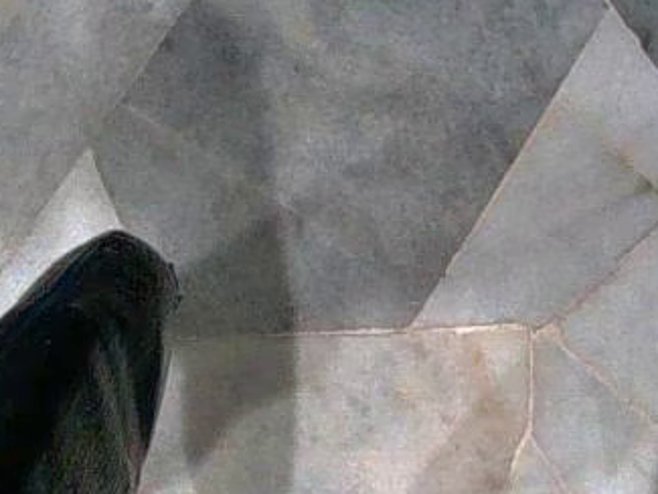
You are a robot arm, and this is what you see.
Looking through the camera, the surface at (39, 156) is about 70.7 centimeters away.
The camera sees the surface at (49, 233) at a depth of 69.8 centimeters.
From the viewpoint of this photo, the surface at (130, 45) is 71.6 centimeters away.
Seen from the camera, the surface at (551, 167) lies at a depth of 69.4 centimeters.
